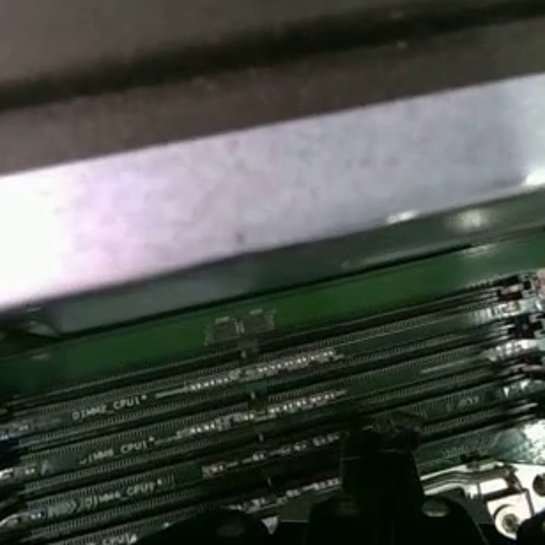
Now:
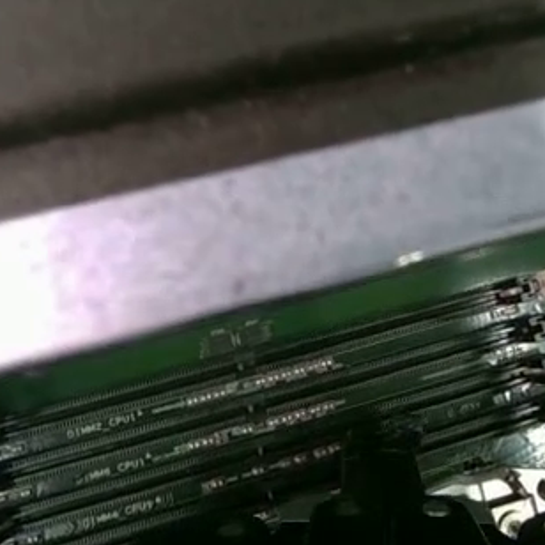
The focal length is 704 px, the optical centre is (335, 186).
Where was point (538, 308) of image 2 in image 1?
[539, 306]
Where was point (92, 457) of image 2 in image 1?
[97, 438]
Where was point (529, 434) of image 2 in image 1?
[527, 430]
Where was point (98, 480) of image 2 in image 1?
[101, 461]
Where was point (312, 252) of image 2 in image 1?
[307, 208]
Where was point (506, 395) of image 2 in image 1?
[505, 390]
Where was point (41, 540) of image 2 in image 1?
[44, 517]
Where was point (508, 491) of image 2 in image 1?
[504, 485]
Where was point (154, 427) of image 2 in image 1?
[158, 411]
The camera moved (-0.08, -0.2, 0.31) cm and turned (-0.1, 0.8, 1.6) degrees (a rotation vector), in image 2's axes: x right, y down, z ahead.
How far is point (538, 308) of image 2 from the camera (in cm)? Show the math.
Match in image 1: (539, 306)
Lens distortion: small
Corrected for the turn = (539, 306) rotated by (0.1, -0.8, -1.6) degrees = (532, 299)
Disparity in y = 299 − 308 = -9 px, too small to triangulate
Depth by eye ≈ 18.0 cm
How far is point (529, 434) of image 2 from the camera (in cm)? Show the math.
Match in image 1: (527, 430)
Lens distortion: small
Corrected for the turn = (527, 430) rotated by (0.1, -0.8, -1.6) degrees = (523, 422)
Disparity in y = 422 − 434 = -12 px
Pixels from centre = 422 − 186 = 236 px
Depth = (focal length × move down − pixels from centre × move ahead) ÷ disparity = (704 × (-0.2) − 236 × 0.31) ÷ (-12) = (-140.8 − 73.16) ÷ (-12) = -213.96 ÷ (-12) = 17.8 cm
